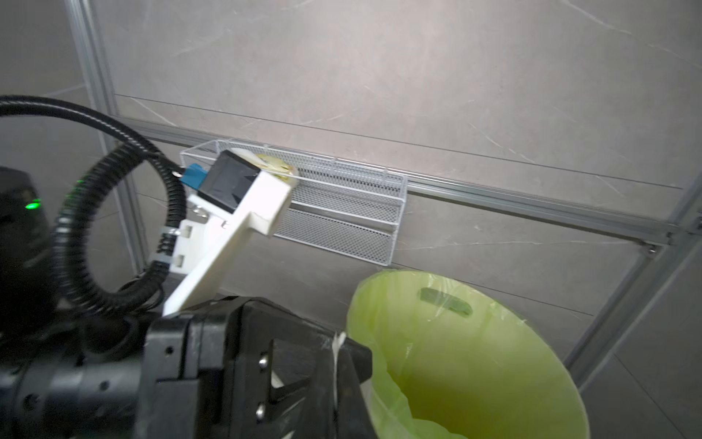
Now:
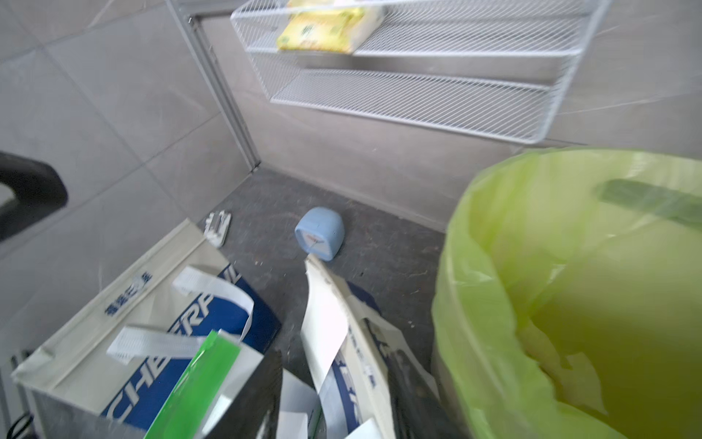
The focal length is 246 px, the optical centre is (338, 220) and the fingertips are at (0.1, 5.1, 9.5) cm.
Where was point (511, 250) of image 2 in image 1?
[383, 333]
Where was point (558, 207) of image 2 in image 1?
[402, 304]
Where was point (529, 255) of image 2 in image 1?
[393, 336]
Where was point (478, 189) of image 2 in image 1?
[361, 291]
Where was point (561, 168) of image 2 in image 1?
[400, 280]
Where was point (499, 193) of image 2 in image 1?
[372, 296]
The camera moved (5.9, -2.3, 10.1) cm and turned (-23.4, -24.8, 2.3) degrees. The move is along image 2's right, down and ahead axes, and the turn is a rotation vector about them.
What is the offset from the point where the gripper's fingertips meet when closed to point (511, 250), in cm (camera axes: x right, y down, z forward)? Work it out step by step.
Match in image 1: (383, 333)
Lens distortion: small, but non-square pixels can throw off triangulation
Depth: about 26.2 cm
Right of the camera: about 18.5 cm
Down from the camera: about 3.0 cm
From the fingertips = (right, down, depth) - fingertips = (18.5, 3.0, 26.2) - (0.1, 5.1, 9.5) = (18.4, -2.1, 16.7) cm
Is that point where the fingertips would close? no
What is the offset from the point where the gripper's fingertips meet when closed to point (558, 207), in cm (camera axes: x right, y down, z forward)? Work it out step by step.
Match in image 1: (402, 304)
Lens distortion: small
Corrected for the turn = (402, 304) rotated by (23.4, 24.8, -2.3) degrees = (535, 201)
Parallax in x = 535 - 558 = -23 px
Pixels from centre = 535 - 338 = 197 px
Depth = (focal length * move right - pixels from centre * move ahead) / parallax = (246 * 5.9 - 197 * 10.1) / (-23) = (1451.4 - 1989.7) / (-23) = -538.3 / (-23) = 23.4 cm
Right of the camera: about 21.0 cm
Down from the camera: about -1.1 cm
From the fingertips = (right, down, depth) - fingertips = (21.0, -1.1, 23.4) - (0.1, 5.1, 9.5) = (20.9, -6.2, 13.9) cm
Is that point where the fingertips would close? no
